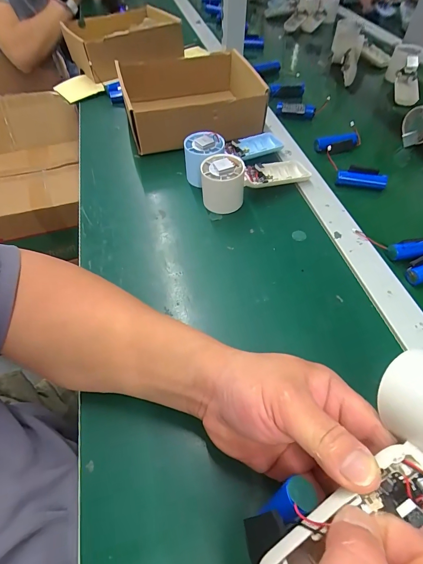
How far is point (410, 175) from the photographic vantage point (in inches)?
20.80

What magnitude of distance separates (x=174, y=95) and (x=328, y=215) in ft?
1.259

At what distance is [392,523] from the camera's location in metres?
0.136

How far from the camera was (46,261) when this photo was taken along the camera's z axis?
28.0 cm

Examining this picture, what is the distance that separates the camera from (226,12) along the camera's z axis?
57.1 centimetres

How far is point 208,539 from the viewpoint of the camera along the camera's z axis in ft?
0.759

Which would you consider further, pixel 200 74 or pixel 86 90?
pixel 86 90

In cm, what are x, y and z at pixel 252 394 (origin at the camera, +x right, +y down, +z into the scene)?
(2.3, 6.4, 17.9)

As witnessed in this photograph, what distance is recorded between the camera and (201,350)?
21.9cm

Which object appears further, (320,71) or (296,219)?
(320,71)

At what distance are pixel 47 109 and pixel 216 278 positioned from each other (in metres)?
0.606

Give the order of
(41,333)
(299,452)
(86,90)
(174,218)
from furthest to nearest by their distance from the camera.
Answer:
(86,90) → (174,218) → (41,333) → (299,452)

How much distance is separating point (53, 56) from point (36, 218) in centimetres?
49.3

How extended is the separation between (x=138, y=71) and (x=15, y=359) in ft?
1.766

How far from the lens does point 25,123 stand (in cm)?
67.5

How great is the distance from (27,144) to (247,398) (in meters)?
0.772

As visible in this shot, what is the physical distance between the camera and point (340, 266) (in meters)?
0.353

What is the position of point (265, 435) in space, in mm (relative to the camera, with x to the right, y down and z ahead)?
(30, 86, 175)

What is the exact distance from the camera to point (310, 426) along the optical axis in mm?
161

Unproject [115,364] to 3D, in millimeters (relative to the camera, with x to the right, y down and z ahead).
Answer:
(-71, 61, 232)

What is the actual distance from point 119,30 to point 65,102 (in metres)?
0.170

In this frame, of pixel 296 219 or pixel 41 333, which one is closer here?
pixel 41 333

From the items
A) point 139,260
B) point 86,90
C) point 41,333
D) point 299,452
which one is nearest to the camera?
point 299,452
